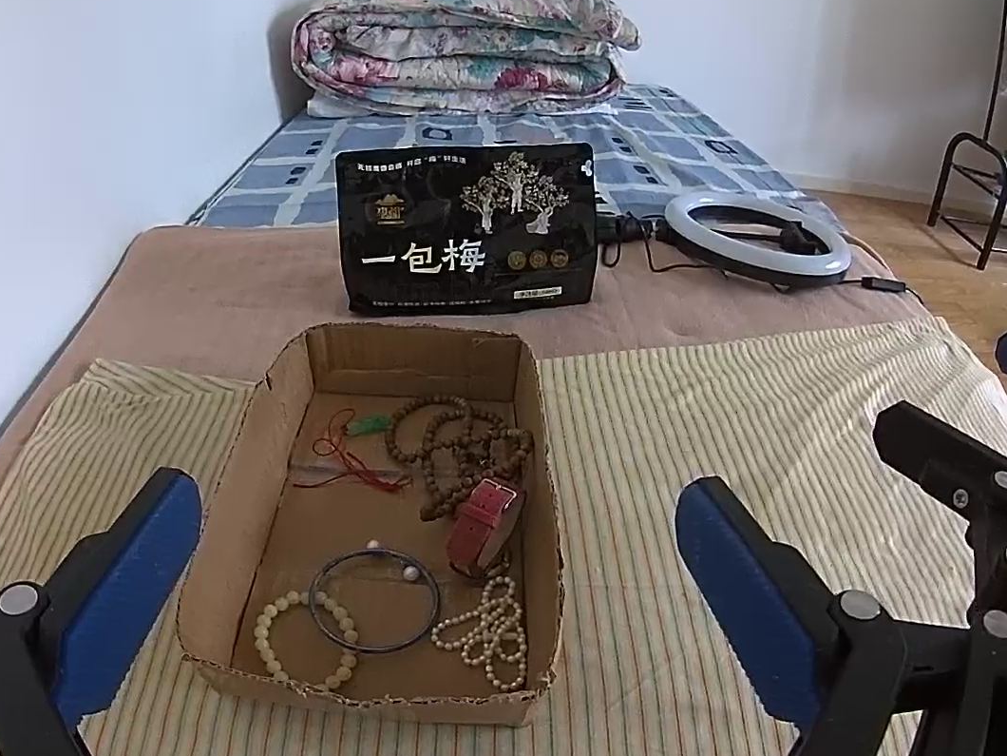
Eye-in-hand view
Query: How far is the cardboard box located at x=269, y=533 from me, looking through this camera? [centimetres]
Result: Its depth is about 33.6 cm.
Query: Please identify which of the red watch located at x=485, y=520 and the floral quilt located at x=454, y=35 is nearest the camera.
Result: Going with the red watch.
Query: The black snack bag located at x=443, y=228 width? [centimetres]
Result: Approximately 15.2 cm.
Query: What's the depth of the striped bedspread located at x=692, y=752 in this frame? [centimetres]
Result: Close to 20.8 cm.
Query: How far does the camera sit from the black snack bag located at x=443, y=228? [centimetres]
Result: Around 52.5 cm.
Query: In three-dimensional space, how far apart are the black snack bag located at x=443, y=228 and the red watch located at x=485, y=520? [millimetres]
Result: I'd say 302 mm.
